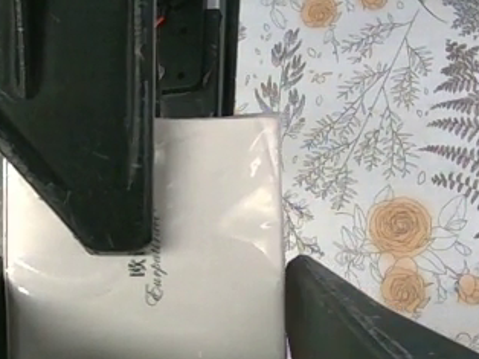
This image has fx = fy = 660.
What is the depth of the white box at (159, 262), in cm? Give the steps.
Physical size ~ 5.4 cm
Edges: (5, 270), (282, 257)
Apparent size = sqrt((282 - 5)**2 + (270 - 257)**2) = 277 px
Distance = focal length * physical size / apparent size = 660 * 5.4 / 277 = 12.9 cm
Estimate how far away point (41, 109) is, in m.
0.122
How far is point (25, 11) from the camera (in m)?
0.118
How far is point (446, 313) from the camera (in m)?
0.402
